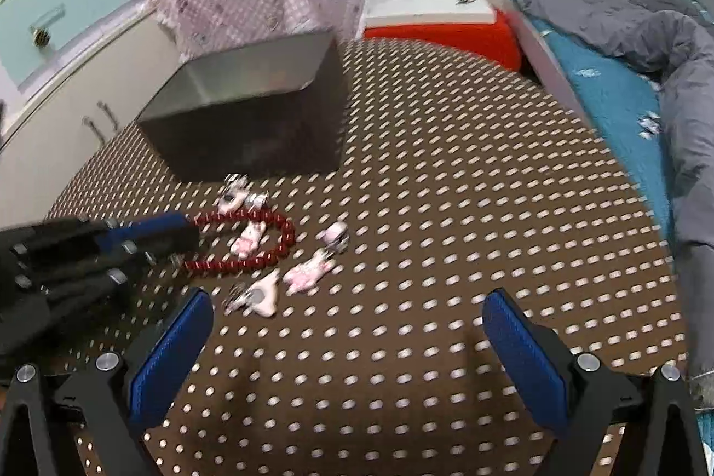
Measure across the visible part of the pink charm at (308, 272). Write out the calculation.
True size ≈ 2.7 cm
Edge pixels: (288, 287), (330, 258)
Apparent size = √((330 − 288)² + (287 − 258)²) = 51 px
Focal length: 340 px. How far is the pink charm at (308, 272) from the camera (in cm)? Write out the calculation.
Distance = focal length × true size ÷ apparent size = 340 × 2.7 ÷ 51 = 18.0 cm
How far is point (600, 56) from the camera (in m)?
0.763
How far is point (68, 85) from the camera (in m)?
0.608
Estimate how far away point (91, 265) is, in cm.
12.0
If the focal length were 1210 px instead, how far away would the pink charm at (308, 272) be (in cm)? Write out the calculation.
Distance = focal length × true size ÷ apparent size = 1210 × 2.7 ÷ 51 = 64.1 cm
